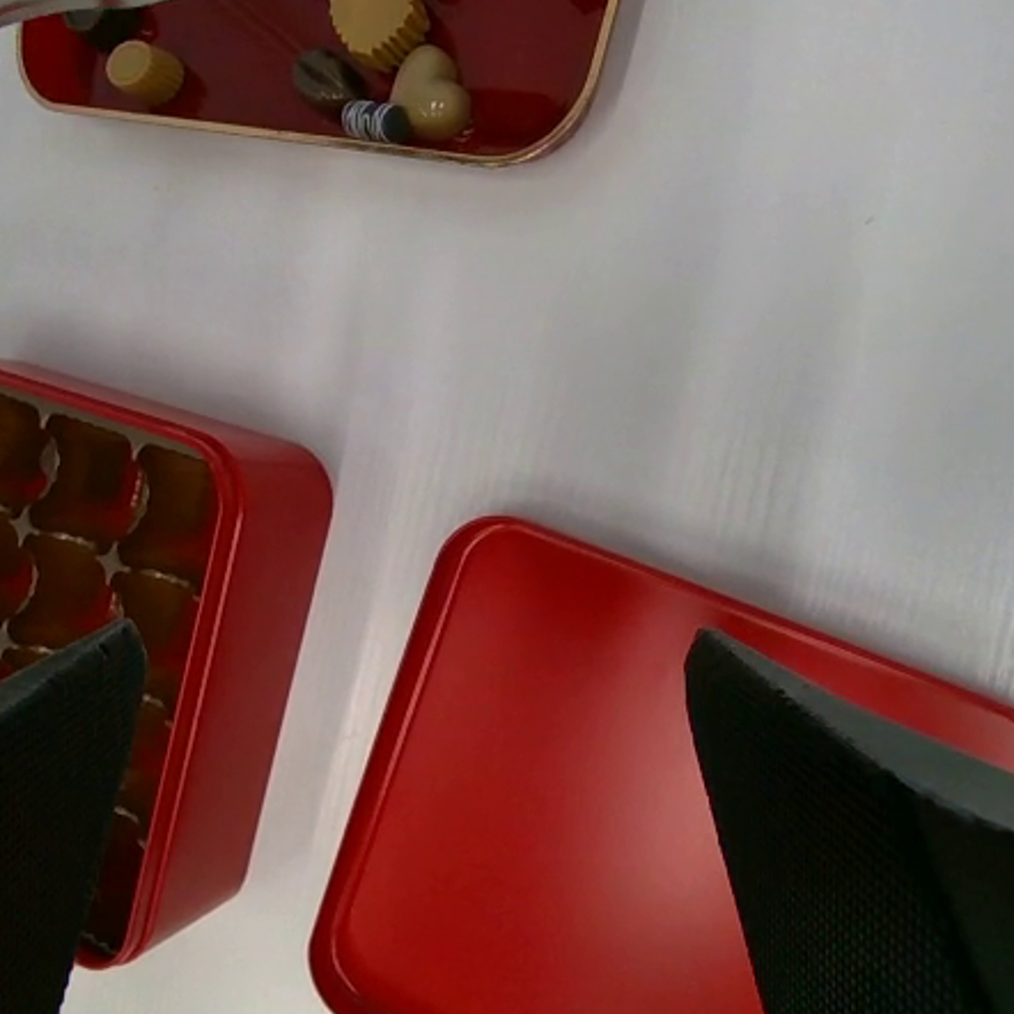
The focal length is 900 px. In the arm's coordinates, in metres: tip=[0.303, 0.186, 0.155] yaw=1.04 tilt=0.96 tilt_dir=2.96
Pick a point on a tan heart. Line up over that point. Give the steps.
Tan heart: pixel (427, 86)
Spot straight below the gripper: (616, 602)
Gap right in the image ≈ -0.056 m
Gap up in the image ≈ 0.163 m
Image right, in the arm's axes = (cos(yaw), sin(yaw)) = (cos(1.04), sin(1.04)) = (0.506, 0.862)
Image up, in the arm's axes = (-sin(yaw), cos(yaw)) = (-0.862, 0.506)
Move = gap right × image right + gap up × image up = -0.056 × (0.506, 0.862) + 0.163 × (-0.862, 0.506) = (-0.169, 0.034) m
Goal = tip + move = (0.303, 0.186) + (-0.169, 0.034) = (0.134, 0.220) m
Length of the move = √((-0.169)² + 0.034²) = 0.172 m
Lined up already (within 0.02 m)? 0.172 ≥ 0.02, so no
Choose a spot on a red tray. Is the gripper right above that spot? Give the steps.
Red tray: pixel (528, 927)
Spot straight below the gripper: (616, 602)
Gap right in the image ≈ -0.030 m
Gap up in the image ≈ -0.107 m
Image right, in the arm's axes = (cos(yaw), sin(yaw)) = (cos(1.04), sin(1.04)) = (0.506, 0.862)
Image up, in the arm's axes = (-sin(yaw), cos(yaw)) = (-0.862, 0.506)
Move = gap right × image right + gap up × image up = -0.030 × (0.506, 0.862) + (-0.107) × (-0.862, 0.506) = (0.077, -0.080) m
Goal = tip + move = (0.303, 0.186) + (0.077, -0.080) = (0.380, 0.106) m
Length of the move = √(0.077² + (-0.080)²) = 0.111 m
Lined up (within 0.02 m)? 0.111 ≥ 0.02, so no
